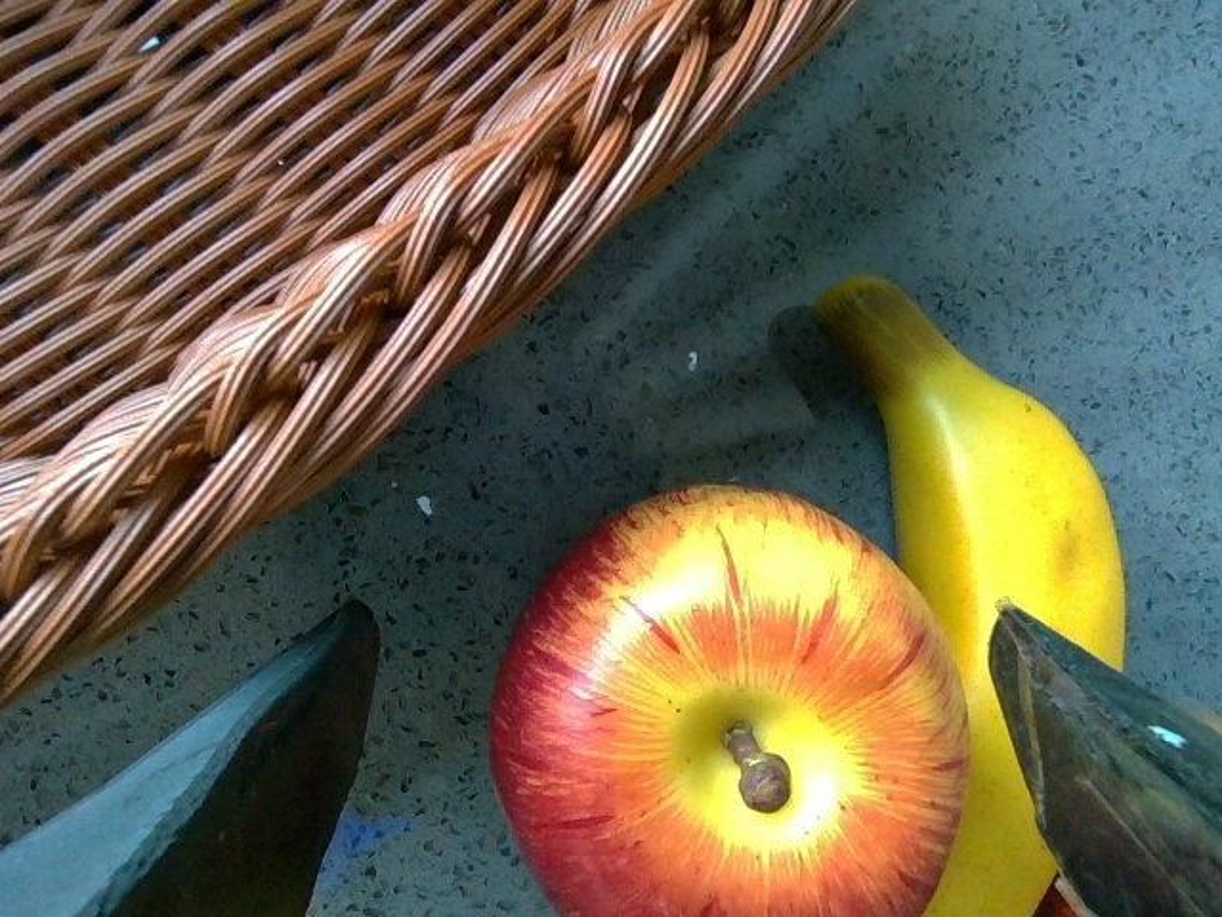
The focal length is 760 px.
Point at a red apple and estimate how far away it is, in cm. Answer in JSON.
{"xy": [722, 625], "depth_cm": 10.0}
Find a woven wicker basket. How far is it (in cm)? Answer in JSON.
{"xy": [277, 209], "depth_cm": 13.4}
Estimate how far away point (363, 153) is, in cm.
13.6
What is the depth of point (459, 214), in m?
0.083
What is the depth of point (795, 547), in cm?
10.5
